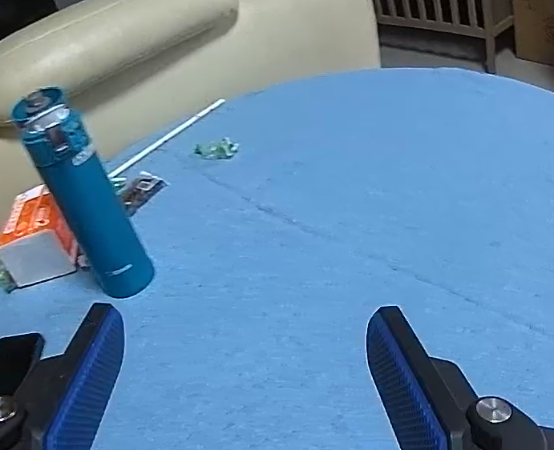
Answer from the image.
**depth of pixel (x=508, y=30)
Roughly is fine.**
2.09 metres

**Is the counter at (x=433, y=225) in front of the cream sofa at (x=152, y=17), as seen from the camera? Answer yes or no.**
yes

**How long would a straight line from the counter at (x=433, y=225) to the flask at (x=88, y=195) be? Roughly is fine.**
0.35 metres

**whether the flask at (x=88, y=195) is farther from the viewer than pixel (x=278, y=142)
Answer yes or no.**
no

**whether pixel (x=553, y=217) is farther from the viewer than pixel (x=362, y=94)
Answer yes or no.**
no

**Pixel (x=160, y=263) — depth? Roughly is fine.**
0.56 metres

